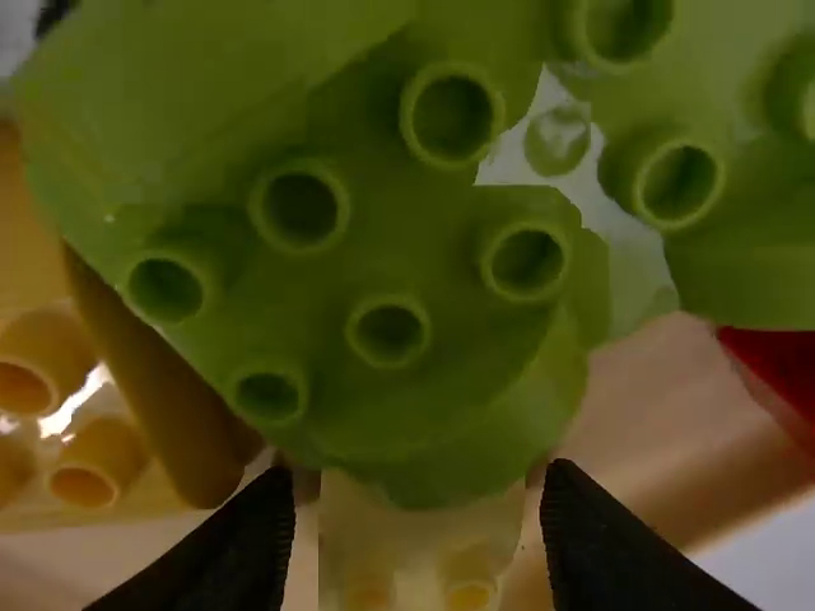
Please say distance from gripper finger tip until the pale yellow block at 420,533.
1.0 centimeters.
